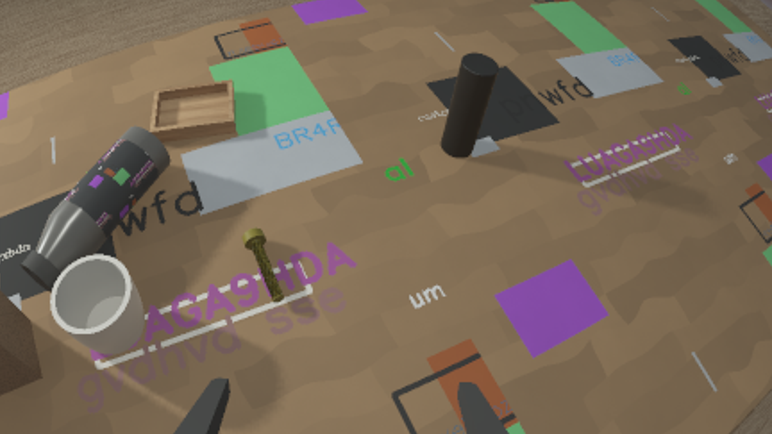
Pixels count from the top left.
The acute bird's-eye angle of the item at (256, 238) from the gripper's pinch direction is 66°.
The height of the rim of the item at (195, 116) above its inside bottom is 0.01 m.
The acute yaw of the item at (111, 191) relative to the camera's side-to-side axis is 67°.
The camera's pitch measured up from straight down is 37°.
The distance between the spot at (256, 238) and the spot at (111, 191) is 0.11 m.
